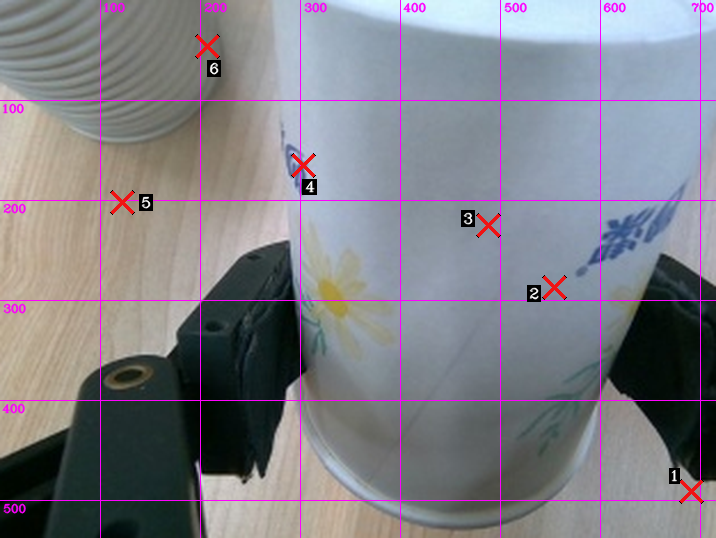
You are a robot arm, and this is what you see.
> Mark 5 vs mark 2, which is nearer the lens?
Mark 2
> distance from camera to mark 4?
2.5 in
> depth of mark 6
7.5 in
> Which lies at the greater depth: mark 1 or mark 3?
Mark 1
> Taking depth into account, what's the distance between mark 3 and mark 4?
1.0 in
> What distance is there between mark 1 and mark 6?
9.4 in
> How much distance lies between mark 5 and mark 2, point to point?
7.1 in
